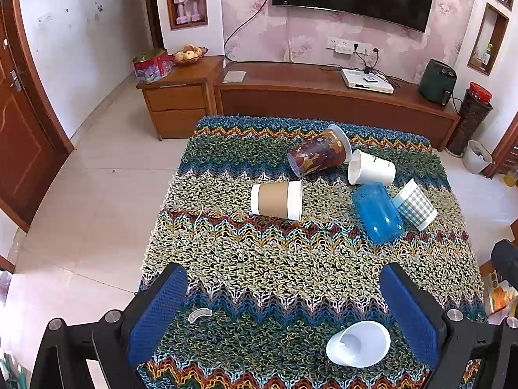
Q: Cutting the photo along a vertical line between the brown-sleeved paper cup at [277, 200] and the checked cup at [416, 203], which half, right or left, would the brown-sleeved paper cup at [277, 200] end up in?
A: left
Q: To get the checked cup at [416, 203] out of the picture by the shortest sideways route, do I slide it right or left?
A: right
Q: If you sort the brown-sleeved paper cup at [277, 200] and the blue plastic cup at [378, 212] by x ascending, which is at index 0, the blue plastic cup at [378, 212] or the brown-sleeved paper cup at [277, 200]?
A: the brown-sleeved paper cup
